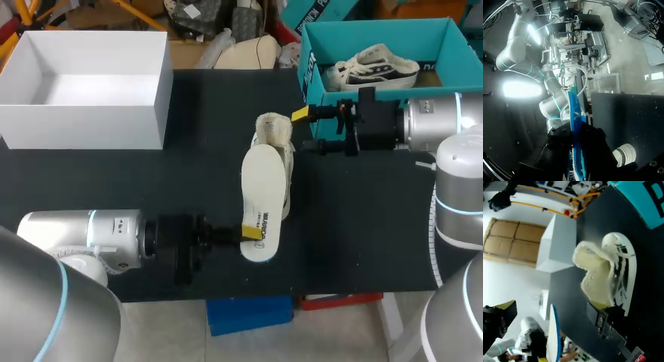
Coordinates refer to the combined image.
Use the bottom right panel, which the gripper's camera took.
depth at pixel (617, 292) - 18.1 cm
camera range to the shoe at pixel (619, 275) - 18.5 cm
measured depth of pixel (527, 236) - 141.3 cm
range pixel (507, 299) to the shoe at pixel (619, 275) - 159.2 cm
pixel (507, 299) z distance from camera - 122.3 cm
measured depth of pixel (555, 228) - 45.7 cm
